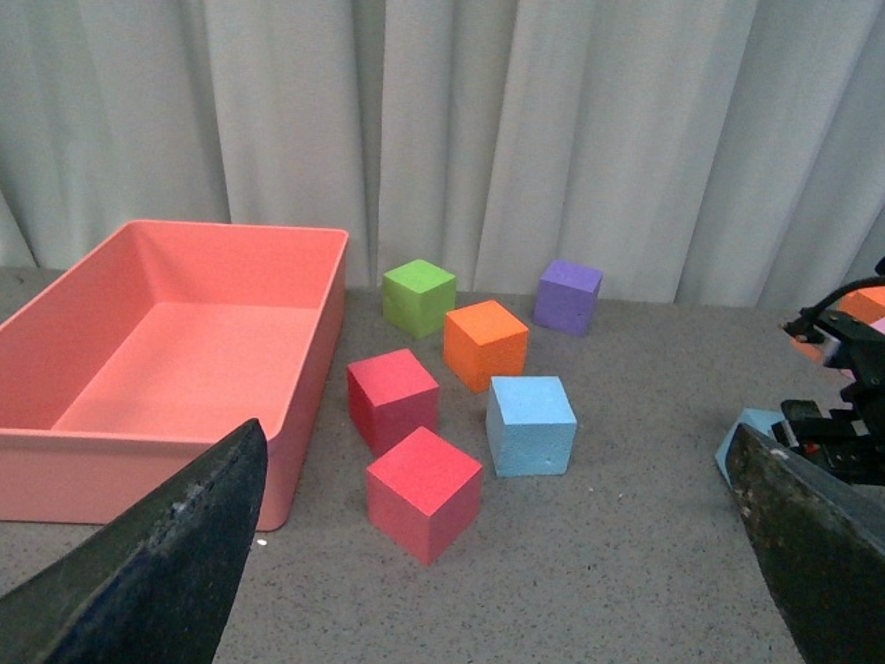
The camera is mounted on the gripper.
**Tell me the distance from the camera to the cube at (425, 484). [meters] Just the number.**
0.377

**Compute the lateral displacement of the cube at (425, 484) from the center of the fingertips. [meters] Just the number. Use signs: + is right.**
-0.021

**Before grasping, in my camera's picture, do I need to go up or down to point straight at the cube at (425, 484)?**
down

